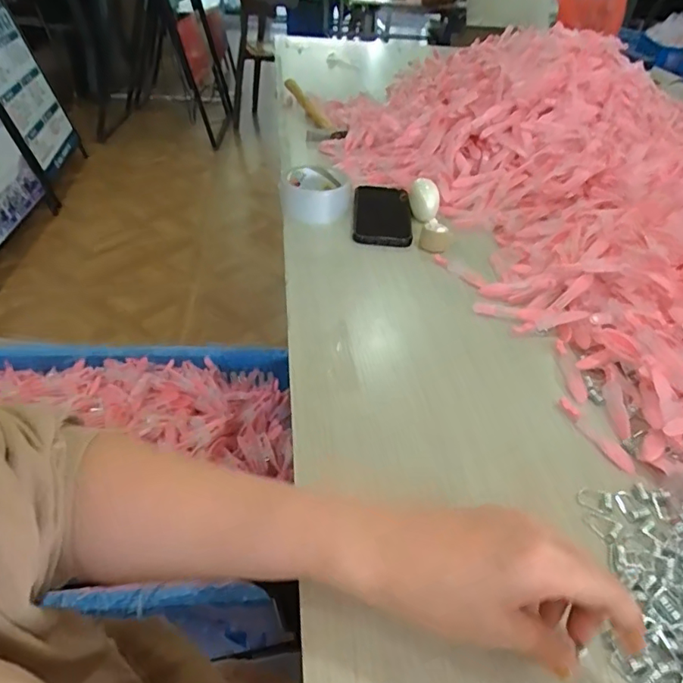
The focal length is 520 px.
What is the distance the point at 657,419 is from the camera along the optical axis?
1.360 ft

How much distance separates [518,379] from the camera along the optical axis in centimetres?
46.4

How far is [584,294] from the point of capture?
0.538 metres

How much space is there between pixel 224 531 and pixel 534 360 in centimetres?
32.7

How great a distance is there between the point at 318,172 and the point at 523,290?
0.321m

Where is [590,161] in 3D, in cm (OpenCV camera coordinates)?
(35.0, -25.3, 72.7)

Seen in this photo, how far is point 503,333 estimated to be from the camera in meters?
0.516

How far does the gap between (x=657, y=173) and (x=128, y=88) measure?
2.021 meters

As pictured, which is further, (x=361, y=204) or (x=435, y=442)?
(x=361, y=204)

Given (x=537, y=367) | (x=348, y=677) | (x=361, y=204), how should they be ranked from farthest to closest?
(x=361, y=204) > (x=537, y=367) > (x=348, y=677)

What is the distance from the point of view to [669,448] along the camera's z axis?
398 mm

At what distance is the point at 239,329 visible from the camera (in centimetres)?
162.0

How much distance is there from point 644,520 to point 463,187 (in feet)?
1.700

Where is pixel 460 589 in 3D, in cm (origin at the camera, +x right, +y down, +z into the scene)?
(5.6, 11.8, 24.6)

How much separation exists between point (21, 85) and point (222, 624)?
183.3 centimetres

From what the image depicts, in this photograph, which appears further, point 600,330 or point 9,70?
point 9,70

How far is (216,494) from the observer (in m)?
0.302

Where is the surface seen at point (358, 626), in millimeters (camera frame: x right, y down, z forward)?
(10, 161, 292)

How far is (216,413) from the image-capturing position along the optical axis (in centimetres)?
85.1

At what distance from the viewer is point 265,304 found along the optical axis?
1626mm

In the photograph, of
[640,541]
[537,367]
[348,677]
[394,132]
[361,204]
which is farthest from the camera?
[394,132]

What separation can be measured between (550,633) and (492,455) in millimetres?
155
